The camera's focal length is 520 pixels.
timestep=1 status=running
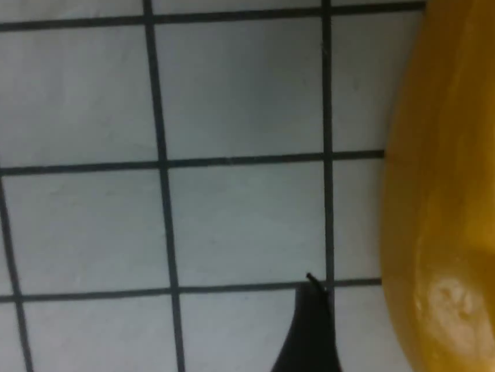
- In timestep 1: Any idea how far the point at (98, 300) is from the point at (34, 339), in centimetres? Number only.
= 2.6
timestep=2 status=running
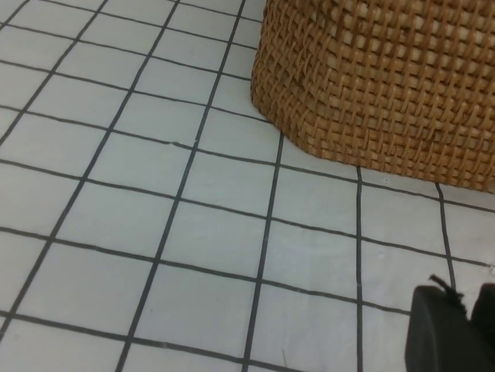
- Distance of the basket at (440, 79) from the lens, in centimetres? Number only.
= 25.5
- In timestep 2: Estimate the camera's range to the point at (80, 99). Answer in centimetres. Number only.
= 30.0
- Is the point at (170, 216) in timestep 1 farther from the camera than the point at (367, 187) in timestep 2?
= no
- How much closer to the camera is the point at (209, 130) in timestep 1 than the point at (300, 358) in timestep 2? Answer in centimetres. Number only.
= 6.1
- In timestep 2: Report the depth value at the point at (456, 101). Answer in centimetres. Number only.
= 26.2
